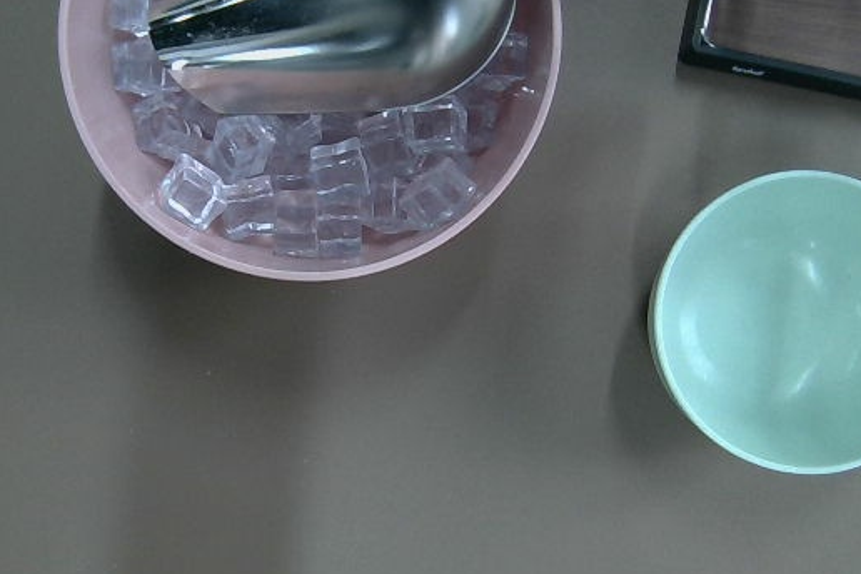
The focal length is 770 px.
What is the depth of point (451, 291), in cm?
39.6
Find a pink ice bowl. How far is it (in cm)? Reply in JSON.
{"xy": [104, 130], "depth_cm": 31.8}
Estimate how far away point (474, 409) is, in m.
0.394
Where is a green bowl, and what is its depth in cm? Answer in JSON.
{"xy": [786, 322], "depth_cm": 38.7}
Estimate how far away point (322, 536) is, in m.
0.391
